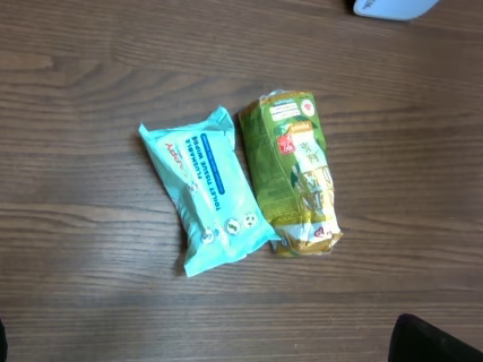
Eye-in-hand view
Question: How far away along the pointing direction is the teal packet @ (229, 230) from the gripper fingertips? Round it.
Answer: 18 cm

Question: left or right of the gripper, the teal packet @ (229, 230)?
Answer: Right

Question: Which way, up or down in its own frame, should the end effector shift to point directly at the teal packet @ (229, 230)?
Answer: Down

